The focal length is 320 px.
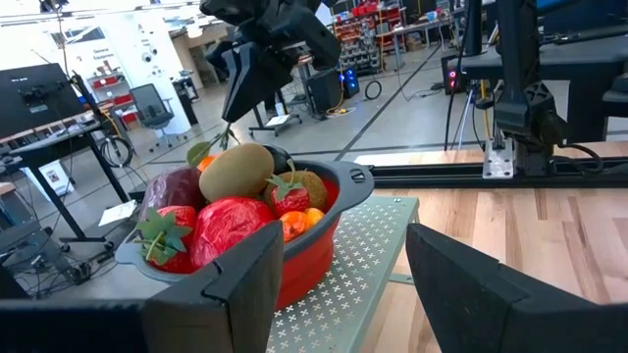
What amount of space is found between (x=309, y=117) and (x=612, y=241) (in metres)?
4.39

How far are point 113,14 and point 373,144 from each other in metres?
4.20

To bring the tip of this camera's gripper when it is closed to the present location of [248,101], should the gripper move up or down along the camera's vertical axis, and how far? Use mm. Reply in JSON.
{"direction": "up", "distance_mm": 100}

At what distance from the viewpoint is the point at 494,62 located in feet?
2.82

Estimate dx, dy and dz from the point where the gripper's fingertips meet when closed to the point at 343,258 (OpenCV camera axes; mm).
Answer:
(17, 60, 209)

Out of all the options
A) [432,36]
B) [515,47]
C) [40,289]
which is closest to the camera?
[515,47]

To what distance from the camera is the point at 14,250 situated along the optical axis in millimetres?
2279

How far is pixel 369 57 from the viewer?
521.6 centimetres

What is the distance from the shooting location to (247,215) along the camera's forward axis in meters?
0.24

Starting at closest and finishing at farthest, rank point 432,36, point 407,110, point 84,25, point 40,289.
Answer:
point 40,289
point 407,110
point 84,25
point 432,36

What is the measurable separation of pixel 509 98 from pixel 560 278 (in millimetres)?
283

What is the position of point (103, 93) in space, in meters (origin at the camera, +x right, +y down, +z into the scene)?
(-3.227, -1.297, 4.759)

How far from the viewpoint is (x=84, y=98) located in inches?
110.71

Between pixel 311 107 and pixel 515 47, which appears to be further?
pixel 311 107

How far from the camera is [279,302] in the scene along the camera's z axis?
262mm

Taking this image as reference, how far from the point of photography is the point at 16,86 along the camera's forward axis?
2.36m

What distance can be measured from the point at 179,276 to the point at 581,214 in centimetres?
54.7

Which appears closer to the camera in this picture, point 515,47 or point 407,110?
point 515,47

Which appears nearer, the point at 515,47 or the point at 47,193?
the point at 515,47

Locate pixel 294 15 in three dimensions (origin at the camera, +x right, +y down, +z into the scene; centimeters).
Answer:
(-1.9, -14.1, 27.1)

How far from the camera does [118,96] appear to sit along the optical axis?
16.052ft

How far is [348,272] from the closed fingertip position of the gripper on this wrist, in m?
0.20

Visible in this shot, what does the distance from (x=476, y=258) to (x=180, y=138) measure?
5288 millimetres

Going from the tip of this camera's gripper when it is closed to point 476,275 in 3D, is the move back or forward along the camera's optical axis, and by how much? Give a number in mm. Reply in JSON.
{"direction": "back", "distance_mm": 41}

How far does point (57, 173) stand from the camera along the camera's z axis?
11.987 ft

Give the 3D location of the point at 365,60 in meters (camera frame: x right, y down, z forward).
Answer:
(0.814, -1.985, 5.285)

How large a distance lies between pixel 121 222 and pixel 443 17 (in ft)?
15.85
